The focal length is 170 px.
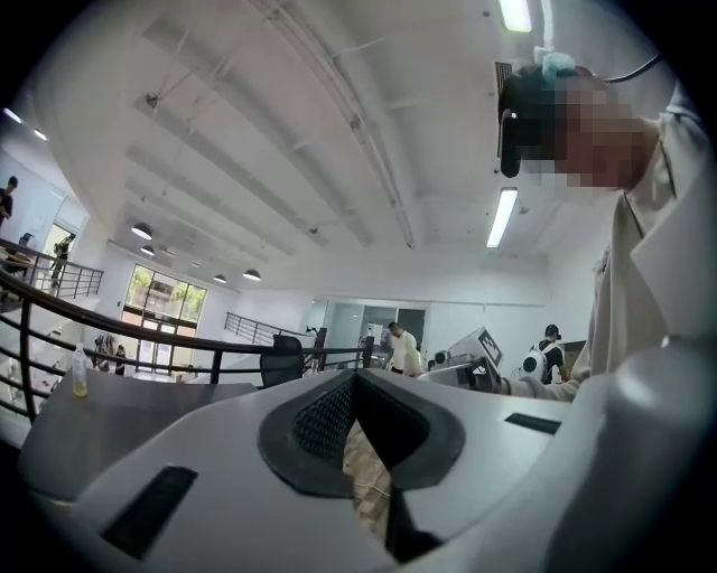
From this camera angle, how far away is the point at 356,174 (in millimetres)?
2336

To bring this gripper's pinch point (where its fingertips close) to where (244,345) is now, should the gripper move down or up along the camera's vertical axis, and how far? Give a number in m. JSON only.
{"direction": "down", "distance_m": 0.438}

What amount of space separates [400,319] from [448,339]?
2.088 metres

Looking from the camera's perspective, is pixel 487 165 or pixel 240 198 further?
pixel 240 198

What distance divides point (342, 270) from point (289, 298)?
80.22 inches

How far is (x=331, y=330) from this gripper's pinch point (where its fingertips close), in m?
5.743

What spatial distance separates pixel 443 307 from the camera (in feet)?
9.883

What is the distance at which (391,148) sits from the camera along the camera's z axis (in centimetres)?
160.9

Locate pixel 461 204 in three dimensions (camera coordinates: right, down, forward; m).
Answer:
(1.669, -1.283, 2.252)

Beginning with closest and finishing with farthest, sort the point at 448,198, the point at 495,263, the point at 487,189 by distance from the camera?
1. the point at 487,189
2. the point at 448,198
3. the point at 495,263

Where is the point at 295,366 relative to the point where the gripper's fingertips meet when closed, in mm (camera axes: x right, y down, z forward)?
(-546, 680, 1273)

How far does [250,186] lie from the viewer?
274.9cm

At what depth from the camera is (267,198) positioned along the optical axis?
3093 mm

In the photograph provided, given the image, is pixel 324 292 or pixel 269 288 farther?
pixel 269 288

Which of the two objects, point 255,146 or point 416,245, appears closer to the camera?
point 255,146

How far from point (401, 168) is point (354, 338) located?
463.2cm

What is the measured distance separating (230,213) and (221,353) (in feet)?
13.482

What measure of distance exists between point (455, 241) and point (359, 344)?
3888 mm

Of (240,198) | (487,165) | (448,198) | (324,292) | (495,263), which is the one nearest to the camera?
(487,165)

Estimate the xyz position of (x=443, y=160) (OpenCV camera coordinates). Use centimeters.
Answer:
(111.7, -158.9, 170.7)

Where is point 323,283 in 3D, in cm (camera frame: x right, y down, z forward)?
(-89.6, -4.4, 466.9)

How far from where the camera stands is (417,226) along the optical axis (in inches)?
115.05

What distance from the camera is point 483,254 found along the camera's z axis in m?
2.824

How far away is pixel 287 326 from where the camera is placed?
16.019 ft

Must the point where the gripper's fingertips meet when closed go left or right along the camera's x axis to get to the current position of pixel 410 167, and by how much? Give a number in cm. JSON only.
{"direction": "right", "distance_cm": 73.5}

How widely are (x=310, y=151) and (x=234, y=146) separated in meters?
1.398

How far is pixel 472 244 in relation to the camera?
2990 mm
